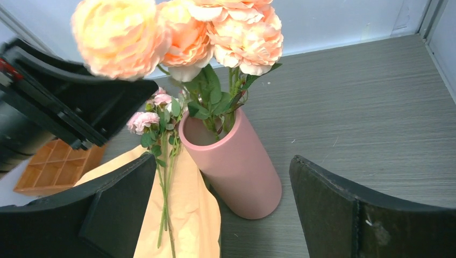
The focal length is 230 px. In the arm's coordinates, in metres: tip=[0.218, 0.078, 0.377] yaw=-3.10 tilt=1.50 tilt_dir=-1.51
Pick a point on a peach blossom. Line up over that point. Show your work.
Peach blossom: at (247, 48)
Going straight down, the gripper lands at: (286, 251)
Gap right in the picture ≈ 0.025 m (measured in the arm's xy plane; from this camera angle, the point appears left of the landing spot)
Gap up in the picture ≈ 0.102 m
Picture right, in the arm's axes = (cos(yaw), sin(yaw)) = (cos(-3.10), sin(-3.10)) = (-0.999, -0.042)
Picture up, in the arm's axes = (-sin(yaw), cos(yaw)) = (0.042, -0.999)
Move = gap right · picture right + gap up · picture up = 0.025 · (-0.999, -0.042) + 0.102 · (0.042, -0.999) = (-0.021, -0.103) m
New position = tip + move = (0.218, 0.078) + (-0.021, -0.103) = (0.197, -0.025) m
Distance to move = √((-0.021)² + (-0.103)²) = 0.105 m
Lined up before moving (within 0.02 m)? 0.105 ≥ 0.02, so no
